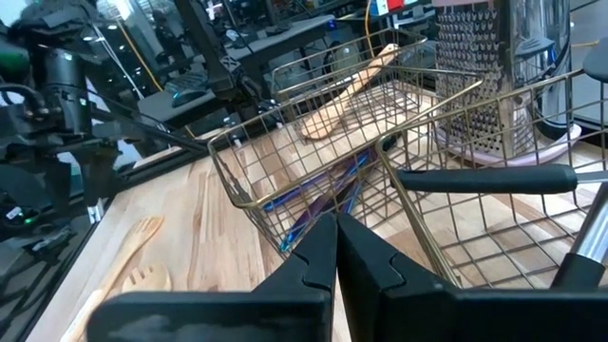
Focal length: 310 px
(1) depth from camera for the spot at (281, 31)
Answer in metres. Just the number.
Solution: 1.21
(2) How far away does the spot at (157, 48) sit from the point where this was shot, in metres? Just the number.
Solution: 3.37
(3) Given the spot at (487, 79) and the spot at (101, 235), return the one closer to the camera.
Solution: spot at (487, 79)
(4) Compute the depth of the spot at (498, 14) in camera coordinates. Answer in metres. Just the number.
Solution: 0.29
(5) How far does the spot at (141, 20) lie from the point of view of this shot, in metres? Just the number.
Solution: 3.24
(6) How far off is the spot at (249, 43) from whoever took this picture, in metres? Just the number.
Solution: 1.22
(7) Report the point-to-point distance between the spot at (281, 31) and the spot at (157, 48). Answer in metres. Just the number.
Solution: 2.80
